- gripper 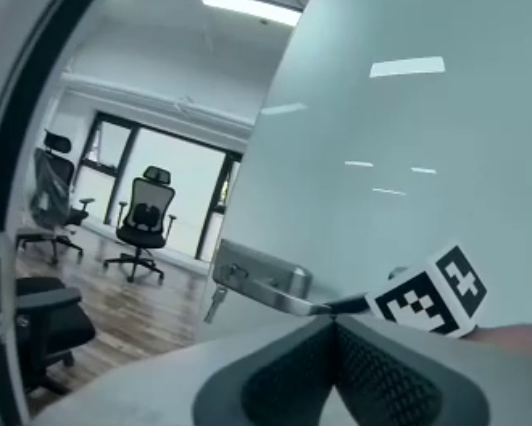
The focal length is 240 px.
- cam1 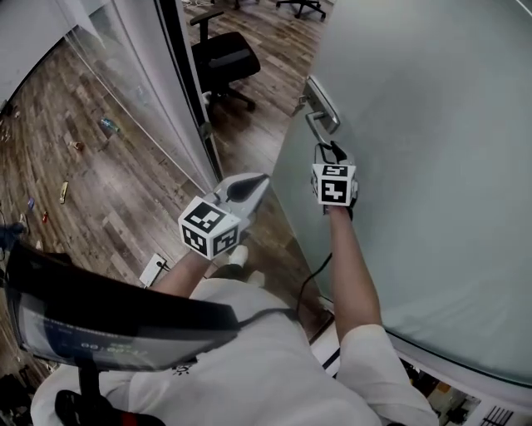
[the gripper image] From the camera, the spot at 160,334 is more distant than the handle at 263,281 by 1.32 metres.
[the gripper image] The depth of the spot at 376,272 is 0.30 metres.
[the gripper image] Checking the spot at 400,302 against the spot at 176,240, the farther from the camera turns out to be the spot at 176,240.
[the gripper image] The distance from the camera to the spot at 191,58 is 3.09 metres.
